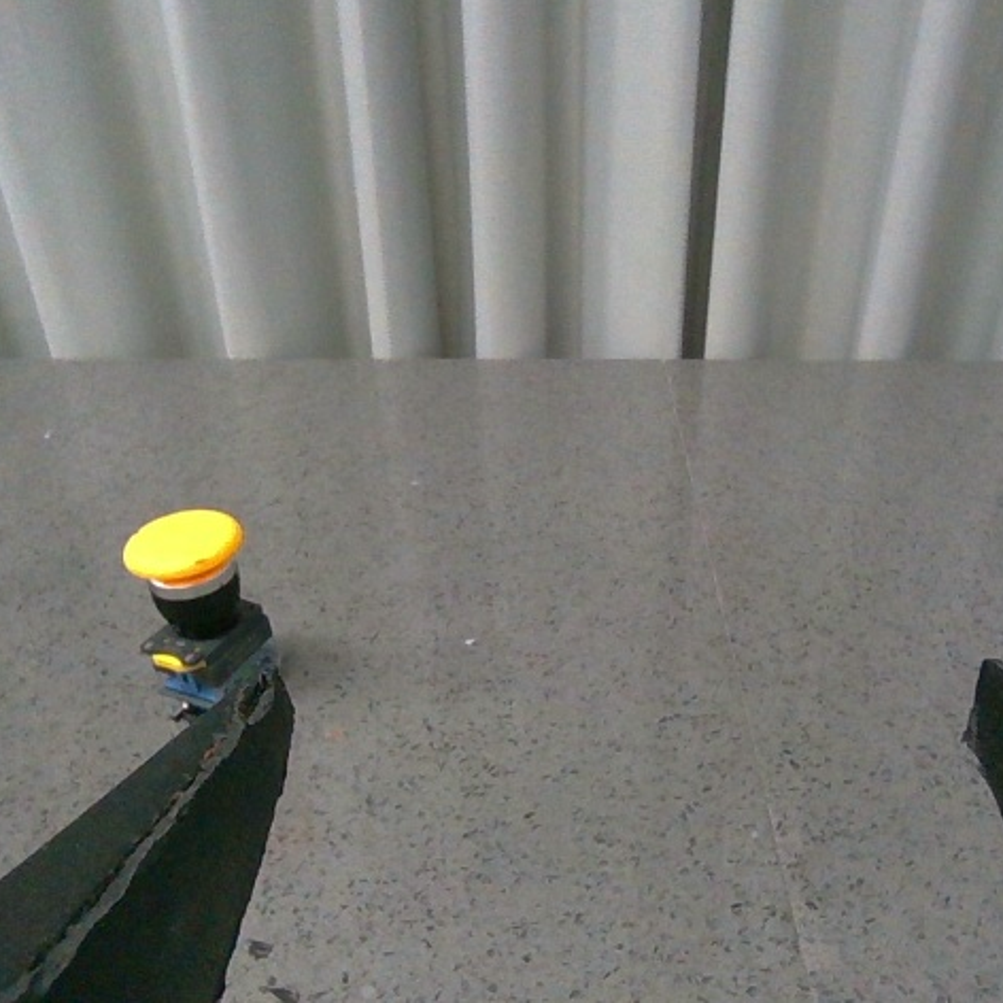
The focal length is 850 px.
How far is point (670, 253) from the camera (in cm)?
63.7
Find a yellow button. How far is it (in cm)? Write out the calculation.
Position in the image: (181, 547)
Endpoints: (126, 547), (239, 547)
Apparent size = 239 - 126 = 113 px
Physical size ≈ 3.7 cm
Distance from the camera = focal length · physical size / apparent size = 850 · 3.7 / 113 = 27.8 cm
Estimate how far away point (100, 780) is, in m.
0.295
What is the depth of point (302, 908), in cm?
25.3
